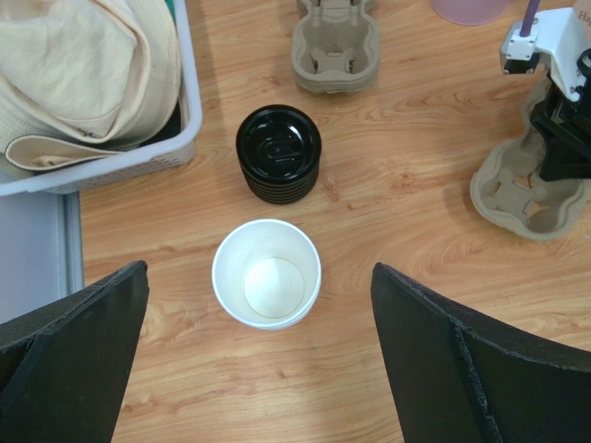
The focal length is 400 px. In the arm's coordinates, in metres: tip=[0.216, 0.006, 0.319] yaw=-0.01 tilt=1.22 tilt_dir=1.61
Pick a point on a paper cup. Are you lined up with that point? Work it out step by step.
Paper cup: pixel (267, 260)
Going straight down, the gripper lands at: (288, 324)
Gap right in the picture ≈ -0.026 m
Gap up in the picture ≈ 0.072 m
Picture right, in the arm's axes = (cos(yaw), sin(yaw)) = (cos(-0.01), sin(-0.01)) = (1.000, -0.010)
Picture up, in the arm's axes = (-sin(yaw), cos(yaw)) = (0.010, 1.000)
Move = gap right * picture right + gap up * picture up = -0.026 * (1.000, -0.010) + 0.072 * (0.010, 1.000) = (-0.025, 0.072) m
New position = tip + move = (0.216, 0.006) + (-0.025, 0.072) = (0.191, 0.078) m
Distance to move = sqrt((-0.025)^2 + 0.072^2) = 0.076 m
Lined up (within 0.02 m)? 0.076 >= 0.02, so no
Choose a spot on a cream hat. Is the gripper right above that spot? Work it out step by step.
Cream hat: pixel (56, 69)
Going straight down, the gripper lands at: (288, 324)
Gap right in the picture ≈ -0.203 m
Gap up in the picture ≈ 0.217 m
Picture right, in the arm's axes = (cos(yaw), sin(yaw)) = (cos(-0.01), sin(-0.01)) = (1.000, -0.010)
Picture up, in the arm's axes = (-sin(yaw), cos(yaw)) = (0.010, 1.000)
Move = gap right * picture right + gap up * picture up = -0.203 * (1.000, -0.010) + 0.217 * (0.010, 1.000) = (-0.201, 0.219) m
New position = tip + move = (0.216, 0.006) + (-0.201, 0.219) = (0.015, 0.225) m
Distance to move = sqrt((-0.201)^2 + 0.219^2) = 0.297 m
Lined up (within 0.02 m)? 0.297 >= 0.02, so no
